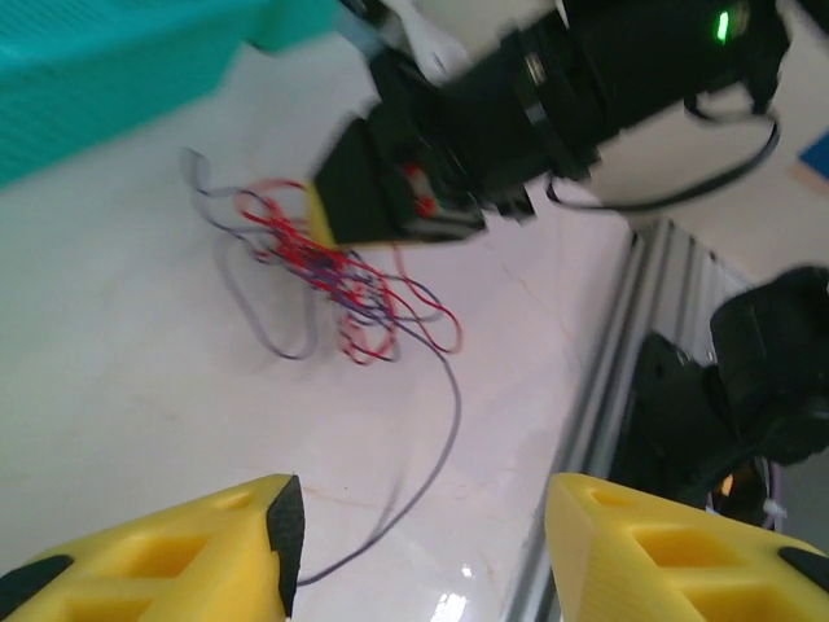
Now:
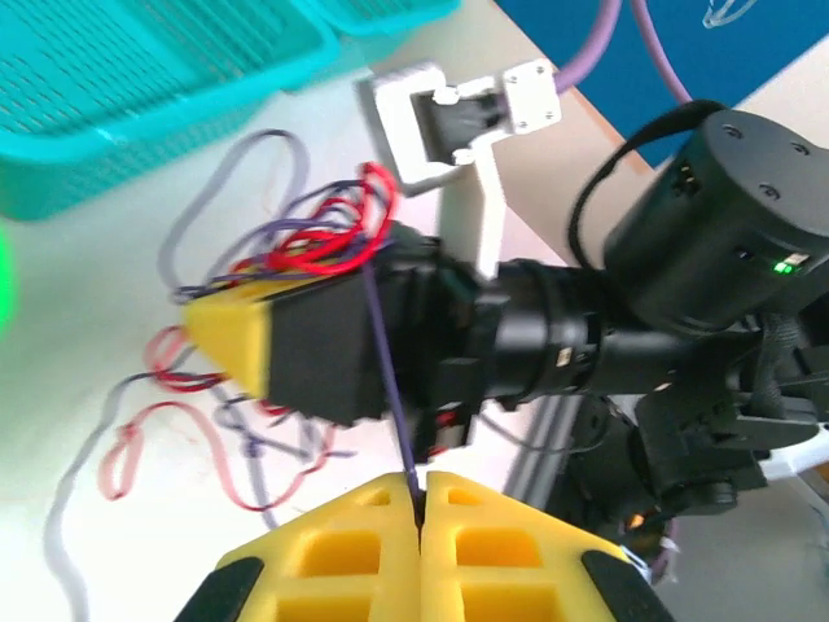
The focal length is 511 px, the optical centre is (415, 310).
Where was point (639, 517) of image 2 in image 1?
[730, 476]
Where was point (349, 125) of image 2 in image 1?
[342, 80]
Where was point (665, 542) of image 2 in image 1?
[768, 506]
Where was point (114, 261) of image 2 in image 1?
[76, 229]
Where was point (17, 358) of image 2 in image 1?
out of view
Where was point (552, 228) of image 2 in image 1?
hidden
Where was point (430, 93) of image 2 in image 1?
out of view
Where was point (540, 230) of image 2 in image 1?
hidden
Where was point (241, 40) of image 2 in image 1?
out of view
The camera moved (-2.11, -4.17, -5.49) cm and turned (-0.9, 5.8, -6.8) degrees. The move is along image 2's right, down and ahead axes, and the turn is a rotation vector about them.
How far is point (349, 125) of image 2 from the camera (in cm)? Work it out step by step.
Match in image 1: (342, 80)
Lens distortion: small
Corrected for the turn = (342, 80) rotated by (0.9, -5.8, 6.8) degrees = (317, 56)
Disparity in y = 56 - 125 = -69 px
Pixels from centre = 56 - 310 = -254 px
Depth = (focal length · move down - pixels from centre · move ahead) / disparity = (511 · (-4.17) - (-254) · (-5.49)) / (-69) = (-2130.87 - 1394.46) / (-69) = -3525.33 / (-69) = 51.1 cm
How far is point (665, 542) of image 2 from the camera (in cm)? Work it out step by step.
Match in image 1: (768, 506)
Lens distortion: small
Corrected for the turn = (768, 506) rotated by (0.9, -5.8, 6.8) degrees = (672, 521)
Disparity in y = 521 - 542 = -21 px
Pixels from centre = 521 - 310 = 211 px
Depth = (focal length · move down - pixels from centre · move ahead) / disparity = (511 · (-4.17) - 211 · (-5.49)) / (-21) = (-2130.87 - (-1158.39)) / (-21) = -972.48 / (-21) = 46.3 cm
